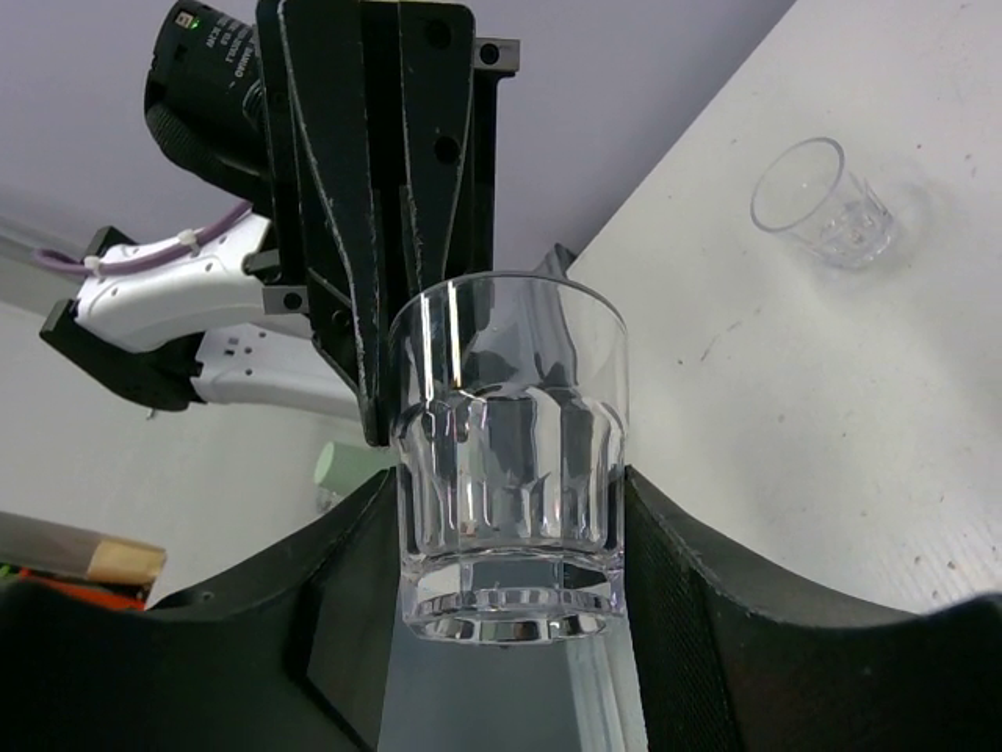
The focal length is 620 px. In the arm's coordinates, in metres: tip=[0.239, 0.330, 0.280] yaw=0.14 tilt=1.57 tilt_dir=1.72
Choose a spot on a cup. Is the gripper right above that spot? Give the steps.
Cup: at (509, 361)
Going straight down, the gripper lands at: (507, 459)
Error right in the image: about 0.025 m
Error up in the image: about 0.005 m
Image right, in the arm's axes = (cos(yaw), sin(yaw)) = (cos(0.14), sin(0.14)) = (0.990, 0.140)
Image up, in the arm's axes = (-sin(yaw), cos(yaw)) = (-0.140, 0.990)
Move = error right * image right + error up * image up = 0.025 * (0.990, 0.140) + 0.005 * (-0.140, 0.990) = (0.024, 0.008) m
New position = tip + move = (0.239, 0.330) + (0.024, 0.008) = (0.263, 0.338) m
Length of the move = sqrt(0.024^2 + 0.008^2) = 0.025 m
Lined up (within 0.02 m)? 0.025 >= 0.02, so no
